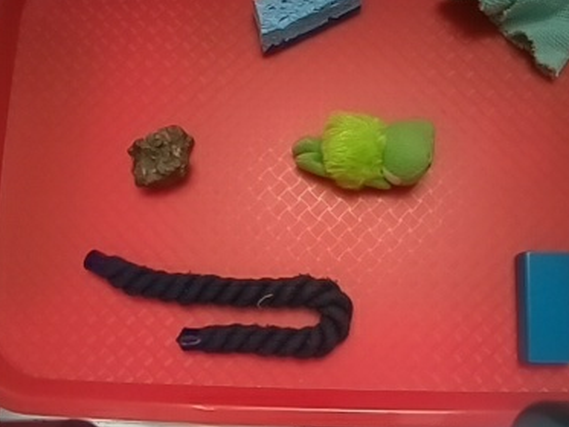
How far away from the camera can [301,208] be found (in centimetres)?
30.0

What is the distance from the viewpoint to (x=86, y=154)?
316mm

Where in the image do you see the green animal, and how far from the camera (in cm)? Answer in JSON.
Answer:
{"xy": [366, 150], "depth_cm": 27.4}

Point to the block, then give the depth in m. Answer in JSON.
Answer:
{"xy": [546, 305], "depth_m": 0.271}

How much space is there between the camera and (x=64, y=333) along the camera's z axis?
0.294m

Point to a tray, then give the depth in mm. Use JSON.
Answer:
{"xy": [3, 339], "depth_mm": 296}

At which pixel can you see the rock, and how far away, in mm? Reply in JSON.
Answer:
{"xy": [162, 156], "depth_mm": 295}

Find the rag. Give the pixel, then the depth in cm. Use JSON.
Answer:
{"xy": [525, 3], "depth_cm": 29.1}

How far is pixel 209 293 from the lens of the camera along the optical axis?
0.286 metres

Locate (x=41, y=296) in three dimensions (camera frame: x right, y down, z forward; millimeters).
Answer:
(-147, 49, 300)

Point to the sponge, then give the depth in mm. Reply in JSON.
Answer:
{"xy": [308, 3], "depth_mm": 307}

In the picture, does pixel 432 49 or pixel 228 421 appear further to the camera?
pixel 432 49

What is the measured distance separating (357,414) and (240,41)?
0.234 meters

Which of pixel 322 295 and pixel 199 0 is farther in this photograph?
pixel 199 0

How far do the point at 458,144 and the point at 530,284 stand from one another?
0.303ft

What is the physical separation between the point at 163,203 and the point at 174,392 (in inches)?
4.39

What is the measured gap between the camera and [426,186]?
298 millimetres

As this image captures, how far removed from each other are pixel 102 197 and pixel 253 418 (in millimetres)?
160

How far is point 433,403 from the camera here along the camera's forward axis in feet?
0.872

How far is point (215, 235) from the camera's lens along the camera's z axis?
30.0cm

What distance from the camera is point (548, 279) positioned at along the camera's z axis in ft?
0.897

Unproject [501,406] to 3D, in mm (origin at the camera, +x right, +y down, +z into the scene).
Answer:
(119, 105, 261)
